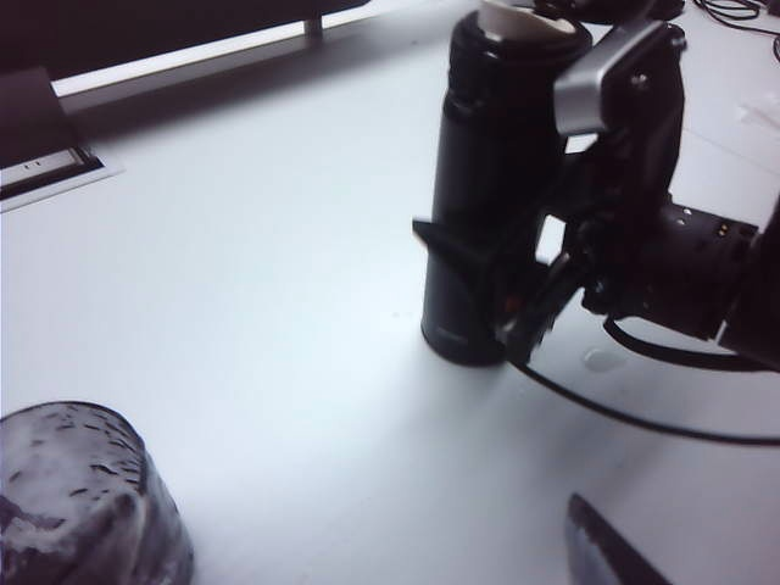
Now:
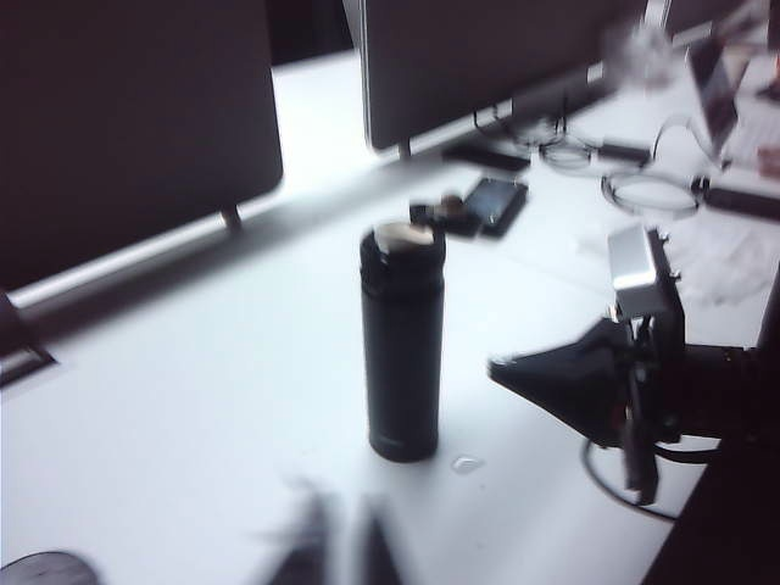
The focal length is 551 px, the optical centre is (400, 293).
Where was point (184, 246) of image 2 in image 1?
[255, 52]
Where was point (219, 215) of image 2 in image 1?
[301, 19]
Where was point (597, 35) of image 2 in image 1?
out of view
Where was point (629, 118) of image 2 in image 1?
out of view
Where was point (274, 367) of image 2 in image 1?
[361, 210]
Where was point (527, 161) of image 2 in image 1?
[680, 2]
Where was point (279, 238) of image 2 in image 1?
[367, 58]
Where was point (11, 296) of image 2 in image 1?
[52, 82]
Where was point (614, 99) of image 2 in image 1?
out of view
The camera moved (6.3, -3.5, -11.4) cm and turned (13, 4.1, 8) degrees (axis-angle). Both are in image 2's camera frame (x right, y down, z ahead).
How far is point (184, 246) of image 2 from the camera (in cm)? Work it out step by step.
Match in image 1: (255, 52)
Lens distortion: small
Without the rotation = (255, 52) rotated by (-13, -4.1, -8) degrees = (200, 209)
Parallax in y = 209 - 246 = -37 px
Pixels from centre = 209 - 293 = -84 px
Depth = (focal length × move down - pixels from centre × move ahead) / parallax = (551 × (-3.5) - (-84) × (-11.4)) / (-37) = (-1928.5 - 957.6) / (-37) = -2886.1 / (-37) = 78.0 cm
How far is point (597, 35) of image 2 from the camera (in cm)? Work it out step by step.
Match in image 1: out of view, so can't triangulate
Depth ≈ 135.8 cm
